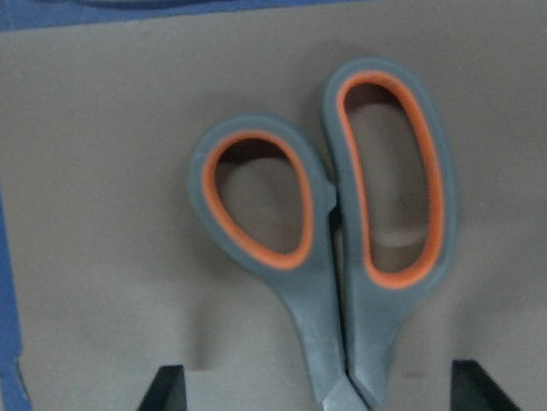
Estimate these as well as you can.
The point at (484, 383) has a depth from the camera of 129mm.
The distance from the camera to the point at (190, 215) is 151mm.
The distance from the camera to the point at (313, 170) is 139mm.
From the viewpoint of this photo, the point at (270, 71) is 145mm away.
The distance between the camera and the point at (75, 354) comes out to 157mm.
